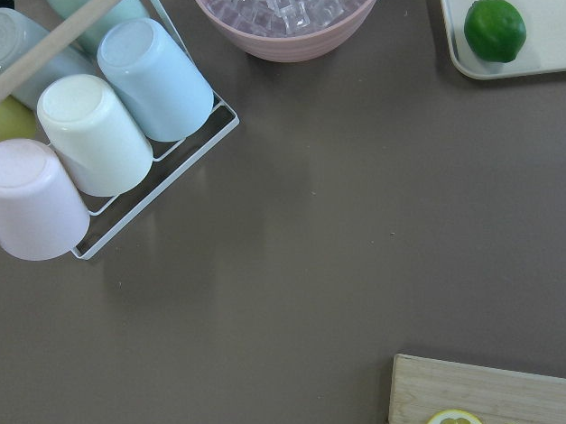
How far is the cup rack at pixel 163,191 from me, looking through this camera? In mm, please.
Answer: about 450 millimetres
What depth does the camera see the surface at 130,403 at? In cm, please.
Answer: about 40.6 centimetres
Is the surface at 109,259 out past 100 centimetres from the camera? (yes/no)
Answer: no
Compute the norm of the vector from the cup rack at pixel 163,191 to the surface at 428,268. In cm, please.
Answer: about 28.3 centimetres
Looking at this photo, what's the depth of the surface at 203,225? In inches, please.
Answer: about 17.2 inches
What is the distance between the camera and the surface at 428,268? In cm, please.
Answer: about 40.8 centimetres
